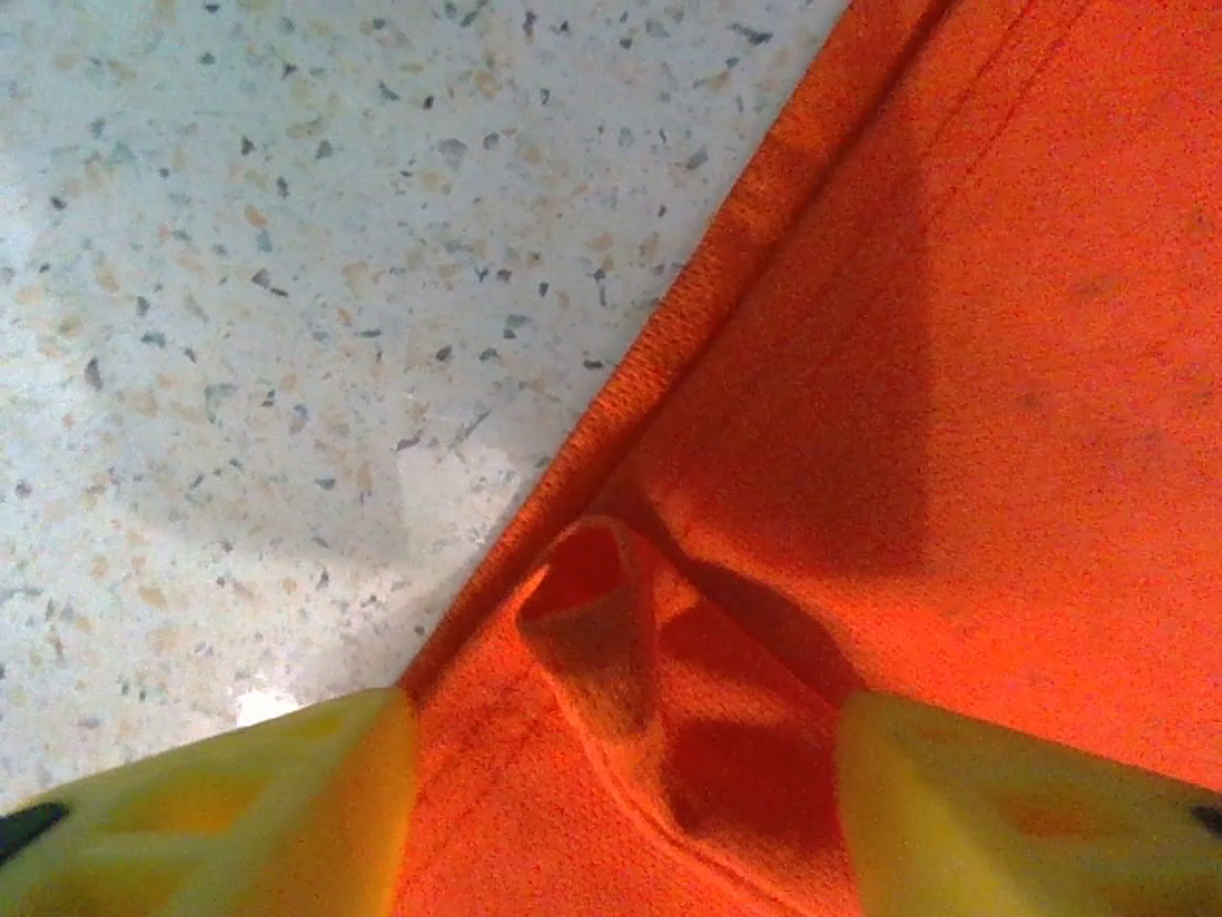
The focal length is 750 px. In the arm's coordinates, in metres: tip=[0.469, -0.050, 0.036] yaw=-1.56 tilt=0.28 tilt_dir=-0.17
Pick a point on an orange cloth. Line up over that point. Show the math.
Orange cloth: pixel (902, 449)
Going straight down, the gripper lands at: (620, 729)
Error right in the image ≈ 0.042 m
Error up in the image ≈ 0.032 m
Image right, in the arm's axes = (cos(yaw), sin(yaw)) = (cos(-1.56), sin(-1.56)) = (0.011, -1.000)
Image up, in the arm's axes = (-sin(yaw), cos(yaw)) = (1.000, 0.011)
Move = error right · image right + error up · image up = 0.042 · (0.011, -1.000) + 0.032 · (1.000, 0.011) = (0.032, -0.042) m
Target = tip + move = (0.469, -0.050) + (0.032, -0.042) = (0.501, -0.092) m
Distance to move = √(0.032² + (-0.042)²) = 0.053 m
Lined up before moving (within 0.02 m)? 0.053 ≥ 0.02, so no
